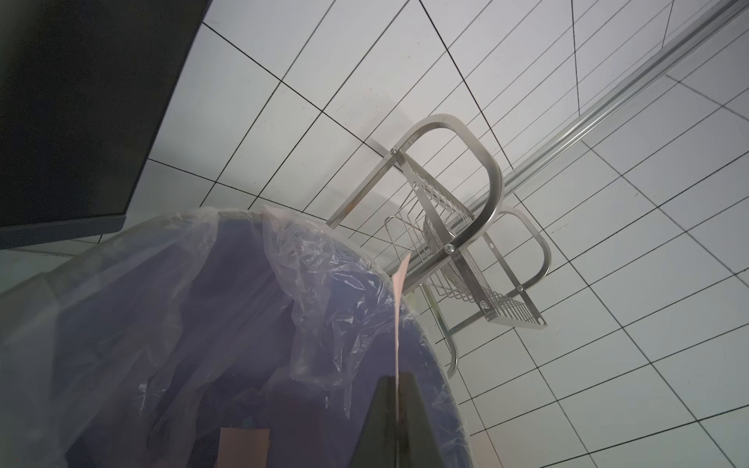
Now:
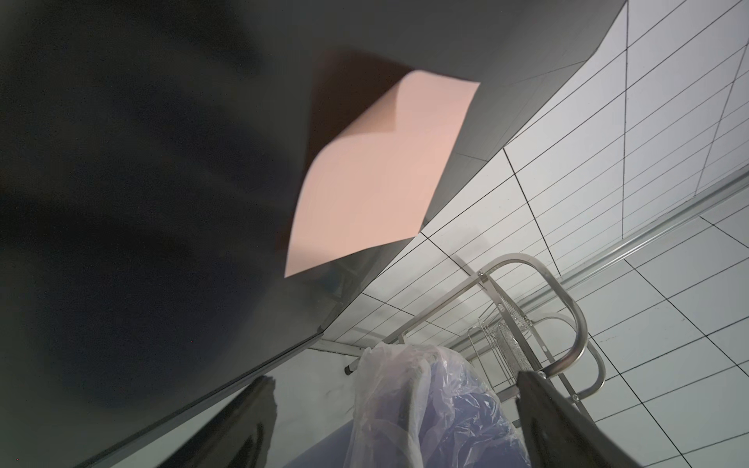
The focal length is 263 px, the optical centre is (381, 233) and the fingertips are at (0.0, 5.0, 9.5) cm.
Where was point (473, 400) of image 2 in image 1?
[355, 281]
